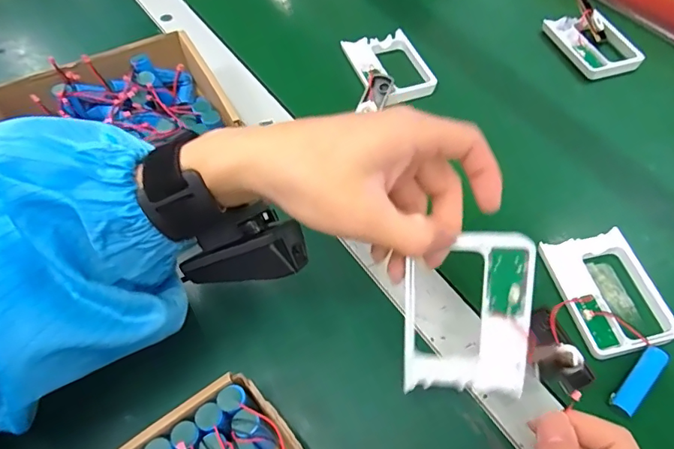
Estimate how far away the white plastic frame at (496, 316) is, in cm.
26.6
